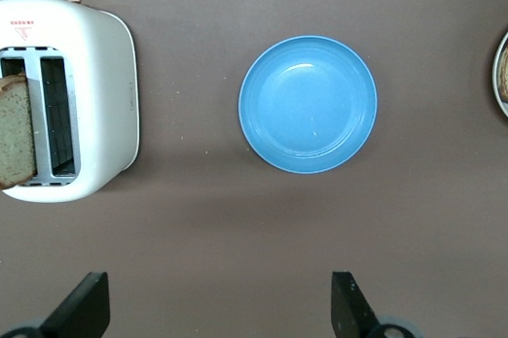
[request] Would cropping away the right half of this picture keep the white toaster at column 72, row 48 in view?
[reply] Yes
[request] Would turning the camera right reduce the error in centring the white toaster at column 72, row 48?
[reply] No
